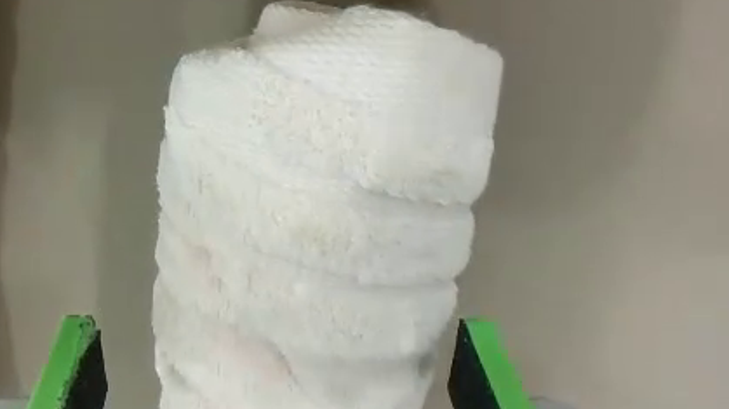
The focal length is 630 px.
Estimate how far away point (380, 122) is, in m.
0.114
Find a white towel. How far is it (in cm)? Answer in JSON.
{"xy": [327, 148], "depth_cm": 11.7}
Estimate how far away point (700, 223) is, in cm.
17.7
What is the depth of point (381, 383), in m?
0.131
